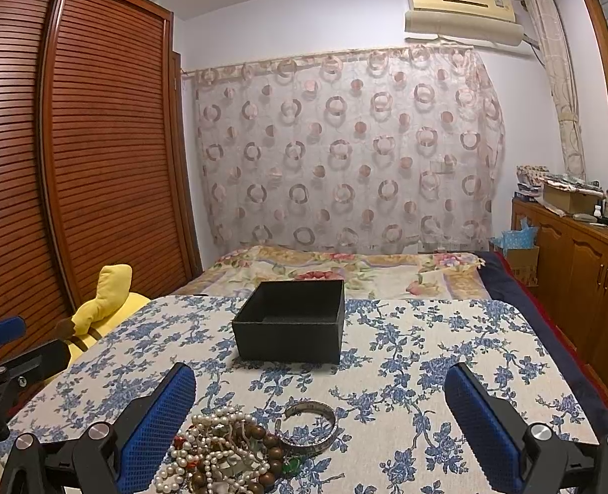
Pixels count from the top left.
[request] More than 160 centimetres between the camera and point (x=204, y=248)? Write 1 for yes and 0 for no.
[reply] 1
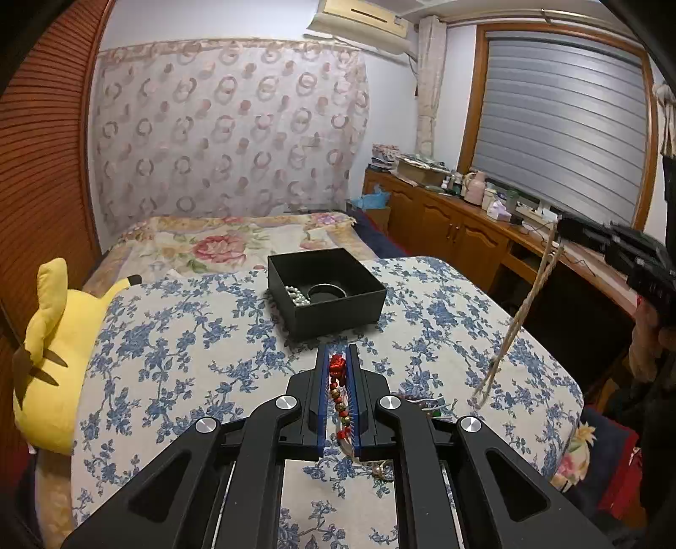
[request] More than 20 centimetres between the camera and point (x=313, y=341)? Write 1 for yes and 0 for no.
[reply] 1
